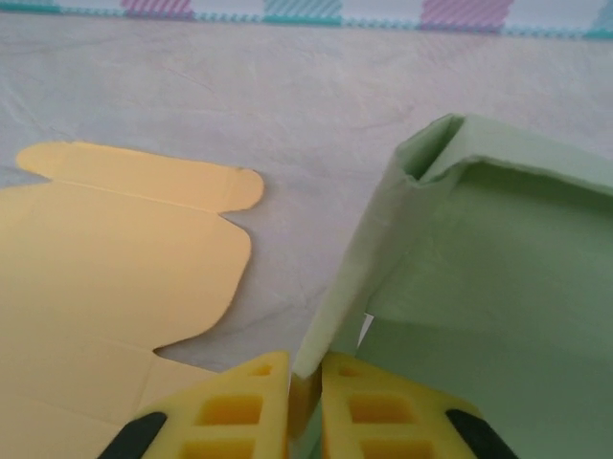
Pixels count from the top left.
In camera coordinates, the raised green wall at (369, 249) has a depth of 69 mm.
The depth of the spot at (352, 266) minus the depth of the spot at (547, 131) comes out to -230 mm.
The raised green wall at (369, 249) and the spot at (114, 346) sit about 201 mm from each other.
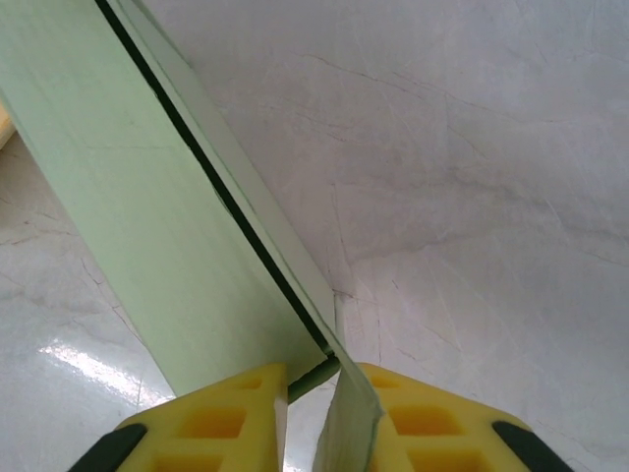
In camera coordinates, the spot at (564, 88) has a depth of 202 mm.
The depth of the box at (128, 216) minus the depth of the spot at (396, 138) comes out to -102 mm.
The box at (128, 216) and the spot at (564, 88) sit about 221 mm from each other.
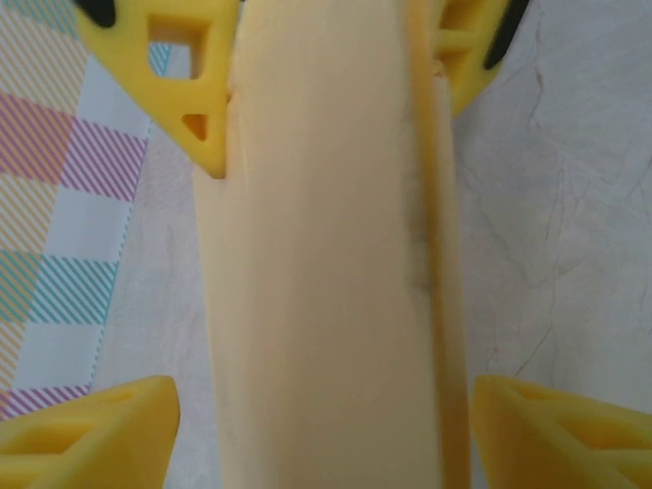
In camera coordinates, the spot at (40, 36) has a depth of 452 mm.
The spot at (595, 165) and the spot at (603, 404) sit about 123 mm from each other.
